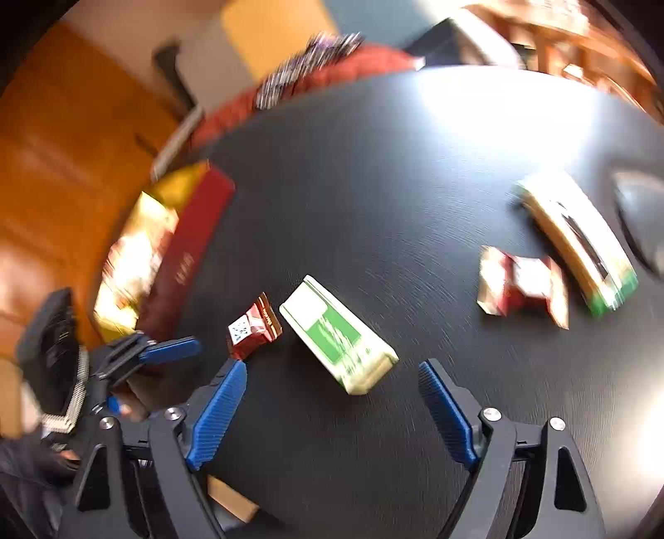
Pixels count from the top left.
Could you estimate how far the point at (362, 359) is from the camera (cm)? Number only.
13.6

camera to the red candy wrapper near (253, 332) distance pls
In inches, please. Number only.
7.7

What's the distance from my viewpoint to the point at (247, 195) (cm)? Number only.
29.7

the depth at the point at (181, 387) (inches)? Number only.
9.2

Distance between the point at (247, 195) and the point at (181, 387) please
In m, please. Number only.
0.246

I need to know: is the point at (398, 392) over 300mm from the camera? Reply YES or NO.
NO

